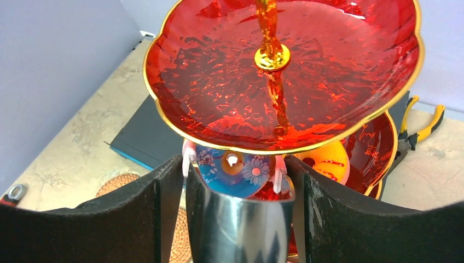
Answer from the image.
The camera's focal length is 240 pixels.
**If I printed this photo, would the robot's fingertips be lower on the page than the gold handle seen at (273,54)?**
Yes.

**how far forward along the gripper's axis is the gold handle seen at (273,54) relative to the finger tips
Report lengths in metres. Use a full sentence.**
The gold handle seen at (273,54) lies ahead of the gripper tips, along the gripper axis, by 0.053 metres.

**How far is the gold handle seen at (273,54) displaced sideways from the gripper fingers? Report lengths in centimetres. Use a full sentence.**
To be in line with the gold handle seen at (273,54), the fingertips should slide 2.5 centimetres to the right.

